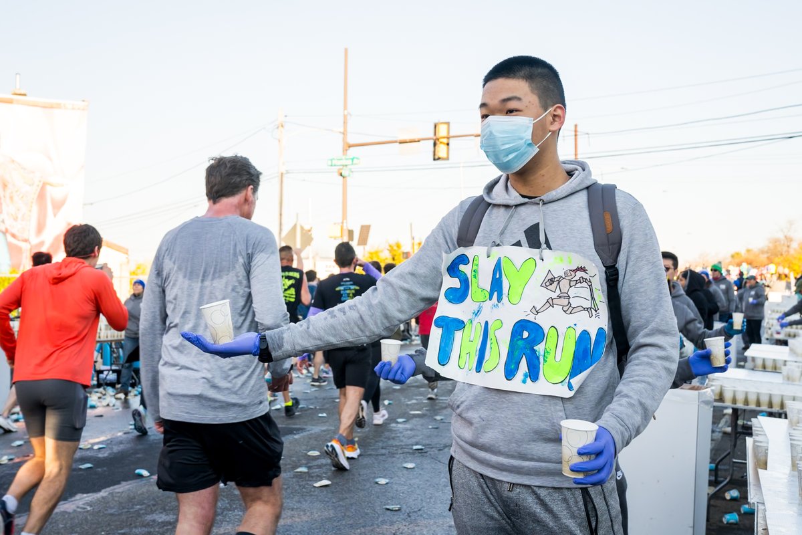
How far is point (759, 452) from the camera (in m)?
3.852
